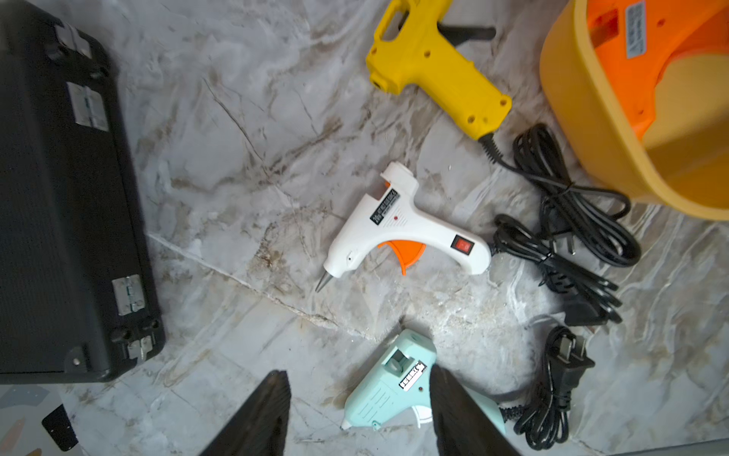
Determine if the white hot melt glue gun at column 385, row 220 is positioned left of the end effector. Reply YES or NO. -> NO
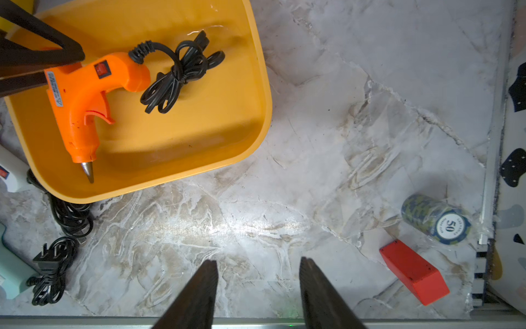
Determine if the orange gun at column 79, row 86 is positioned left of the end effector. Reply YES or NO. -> YES
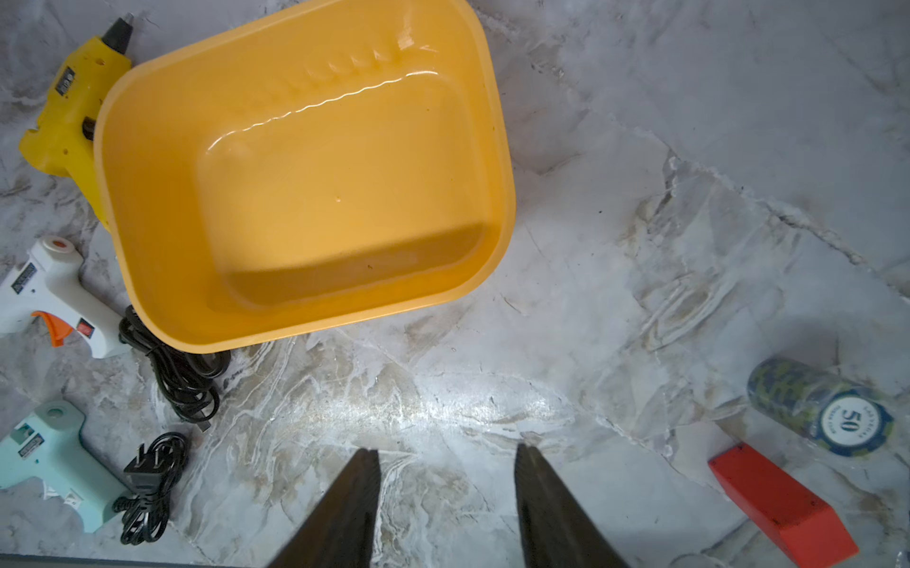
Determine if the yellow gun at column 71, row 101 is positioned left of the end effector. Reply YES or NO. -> YES
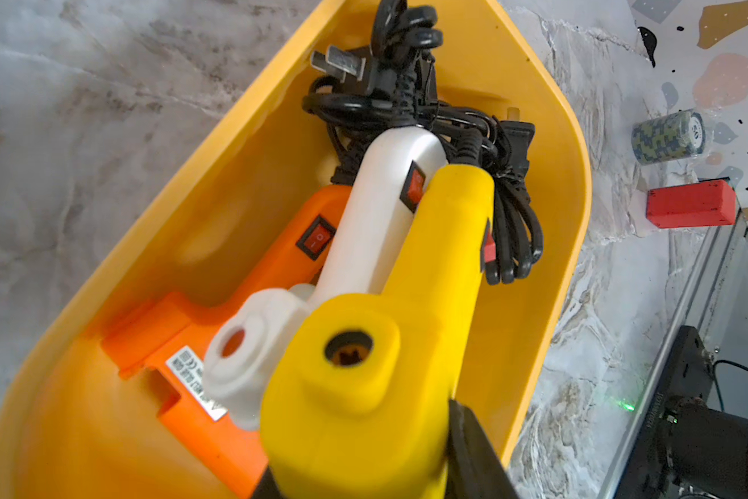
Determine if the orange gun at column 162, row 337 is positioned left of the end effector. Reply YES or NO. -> YES
